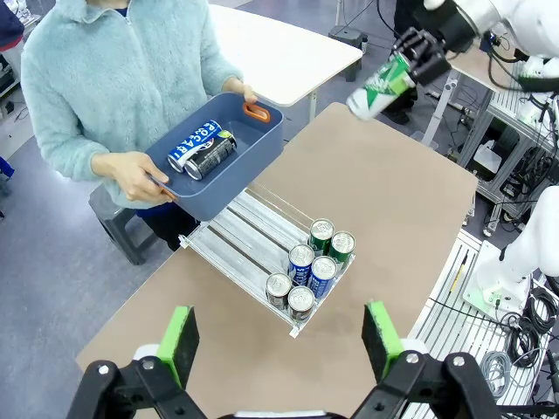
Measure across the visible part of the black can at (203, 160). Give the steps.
Real span ≈ 12.5 cm
Opposite edges: (188, 174), (232, 136)
Apparent span = sqrt((232 - 188)^2 + (174 - 136)^2) = 58 px
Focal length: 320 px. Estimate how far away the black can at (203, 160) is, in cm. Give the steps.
Distance from the camera = focal length * real span / apparent span = 320 * 12.5 / 58 = 69.0 cm
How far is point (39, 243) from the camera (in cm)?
177.3
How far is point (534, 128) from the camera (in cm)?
127.2
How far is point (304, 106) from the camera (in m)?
2.439
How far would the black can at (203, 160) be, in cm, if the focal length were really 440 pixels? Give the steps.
Distance from the camera = focal length * real span / apparent span = 440 * 12.5 / 58 = 94.8 cm
